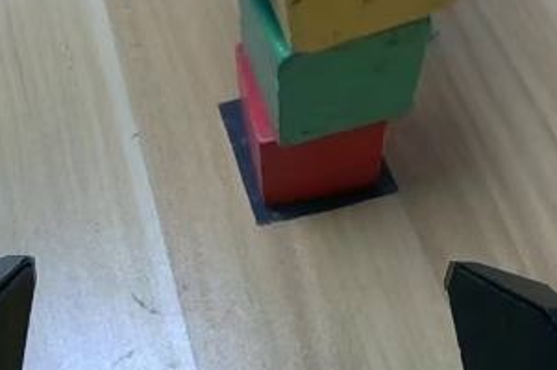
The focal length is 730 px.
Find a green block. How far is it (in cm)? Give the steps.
Location: (358, 84)
Edge pixels: (248, 53), (413, 96)
Size in the image = √((413 − 248)² + (96 − 53)²) = 171 px
Actual size ≈ 4.7 cm
Distance = focal length × actual size ÷ size in the image = 730 × 4.7 ÷ 171 = 20.1 cm
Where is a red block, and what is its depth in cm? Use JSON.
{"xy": [332, 165], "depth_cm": 22.9}
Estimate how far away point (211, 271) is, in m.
0.240
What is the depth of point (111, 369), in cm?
22.9
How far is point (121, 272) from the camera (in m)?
0.244
